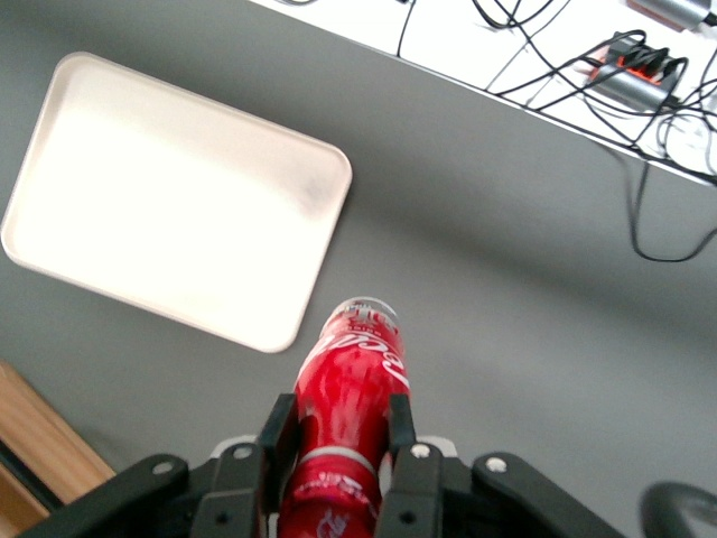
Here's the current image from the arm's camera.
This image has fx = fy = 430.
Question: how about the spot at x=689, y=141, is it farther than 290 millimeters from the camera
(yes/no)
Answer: Yes.

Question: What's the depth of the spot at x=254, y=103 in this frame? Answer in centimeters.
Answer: Approximately 53.8 centimeters.

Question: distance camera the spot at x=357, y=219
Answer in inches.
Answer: Approximately 21.5 inches.

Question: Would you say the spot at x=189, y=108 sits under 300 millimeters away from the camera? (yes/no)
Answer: No.

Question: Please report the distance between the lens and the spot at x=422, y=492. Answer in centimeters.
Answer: Approximately 9.0 centimeters.

